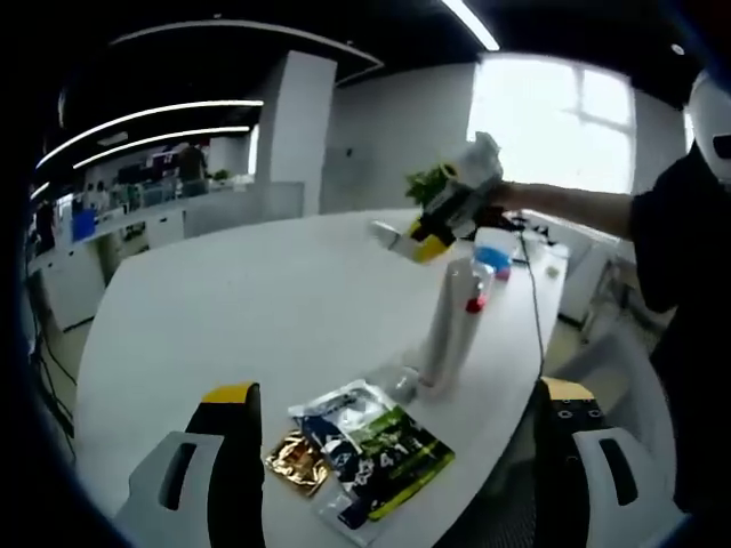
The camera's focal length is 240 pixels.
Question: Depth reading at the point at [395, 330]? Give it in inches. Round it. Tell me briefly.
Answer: The depth is 16 in.

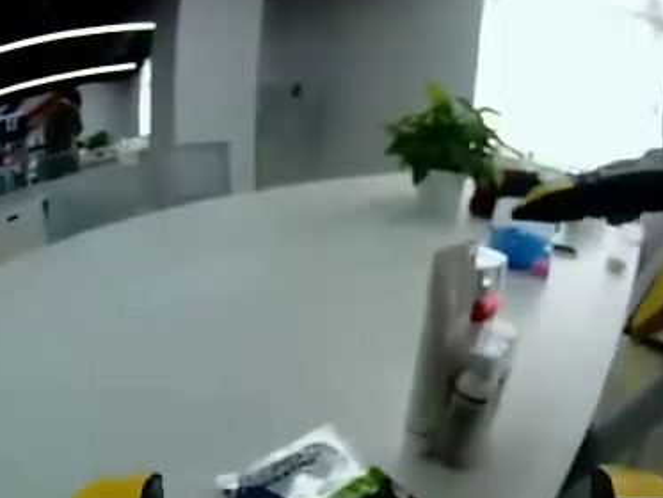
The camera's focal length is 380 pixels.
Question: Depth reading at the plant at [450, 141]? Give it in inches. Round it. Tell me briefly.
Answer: The depth is 38 in.

